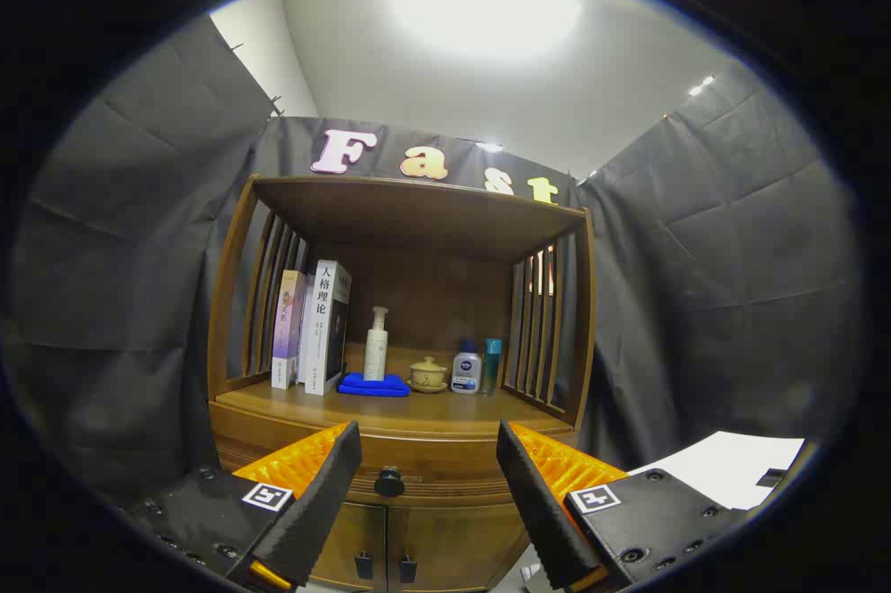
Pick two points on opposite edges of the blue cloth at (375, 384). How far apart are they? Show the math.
True size ≈ 12.7 cm
Endpoints: (341, 383), (408, 386)
Apparent size = √((408 - 341)² + (386 - 383)²) = 67 px
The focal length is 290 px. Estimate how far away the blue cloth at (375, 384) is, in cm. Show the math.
Depth = focal length × true size / apparent size = 290 × 12.7 / 67 = 55.0 cm
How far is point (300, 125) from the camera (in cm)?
118.5
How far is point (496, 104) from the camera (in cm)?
161.9
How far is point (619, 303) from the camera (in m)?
1.108
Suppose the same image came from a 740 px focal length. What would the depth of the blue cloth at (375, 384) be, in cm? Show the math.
Depth = focal length × true size / apparent size = 740 × 12.7 / 67 = 140.3 cm
